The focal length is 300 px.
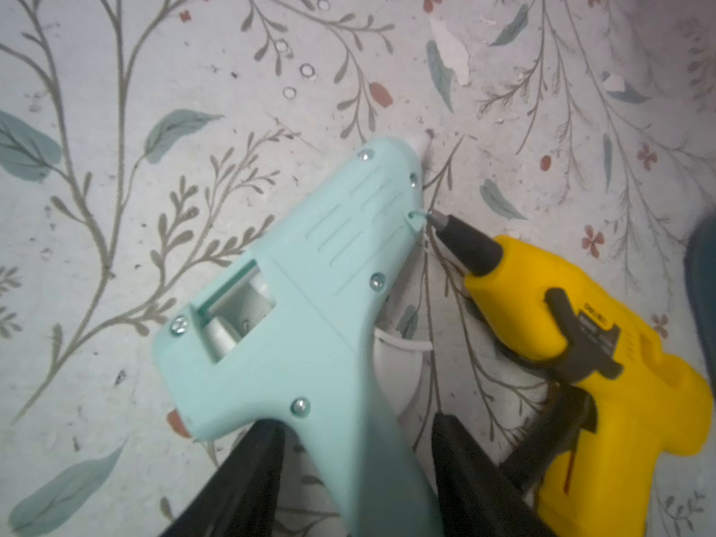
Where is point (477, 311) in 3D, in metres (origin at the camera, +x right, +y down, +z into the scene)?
(0.051, 0.017, 0.128)

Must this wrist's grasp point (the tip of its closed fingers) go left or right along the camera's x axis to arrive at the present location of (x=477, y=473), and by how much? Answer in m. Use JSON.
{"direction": "right", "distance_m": 0.028}

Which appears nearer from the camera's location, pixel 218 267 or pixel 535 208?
pixel 218 267

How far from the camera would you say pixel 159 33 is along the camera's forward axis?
4.18 inches

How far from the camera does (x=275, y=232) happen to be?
3.54 inches

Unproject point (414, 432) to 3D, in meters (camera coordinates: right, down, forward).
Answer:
(0.022, 0.058, 0.116)

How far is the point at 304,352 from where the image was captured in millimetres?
83

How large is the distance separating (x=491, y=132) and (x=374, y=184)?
3.15 inches

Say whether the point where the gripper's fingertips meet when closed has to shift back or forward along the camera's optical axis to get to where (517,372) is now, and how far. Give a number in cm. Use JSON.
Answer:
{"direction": "forward", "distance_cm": 3.4}

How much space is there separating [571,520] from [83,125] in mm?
207

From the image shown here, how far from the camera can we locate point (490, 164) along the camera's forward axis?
0.451 feet

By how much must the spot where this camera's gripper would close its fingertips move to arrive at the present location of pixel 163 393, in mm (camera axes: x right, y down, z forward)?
(-63, -12, 0)

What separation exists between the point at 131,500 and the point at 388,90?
164 millimetres

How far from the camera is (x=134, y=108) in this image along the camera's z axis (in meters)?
0.102

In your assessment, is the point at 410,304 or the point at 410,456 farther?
the point at 410,304

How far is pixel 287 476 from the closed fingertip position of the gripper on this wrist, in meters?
0.030

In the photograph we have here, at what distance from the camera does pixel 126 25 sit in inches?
4.07

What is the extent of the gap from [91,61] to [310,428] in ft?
0.433

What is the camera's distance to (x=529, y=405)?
0.130 meters

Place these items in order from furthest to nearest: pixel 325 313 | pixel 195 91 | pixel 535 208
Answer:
pixel 535 208, pixel 195 91, pixel 325 313

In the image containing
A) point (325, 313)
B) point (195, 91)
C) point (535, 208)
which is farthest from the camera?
point (535, 208)

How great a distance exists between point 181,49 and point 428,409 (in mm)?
156

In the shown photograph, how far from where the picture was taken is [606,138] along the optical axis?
157 millimetres

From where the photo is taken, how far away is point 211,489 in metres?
0.064

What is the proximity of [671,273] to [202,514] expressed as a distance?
22.5 centimetres

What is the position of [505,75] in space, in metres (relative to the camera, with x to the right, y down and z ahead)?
(0.072, -0.087, 0.144)
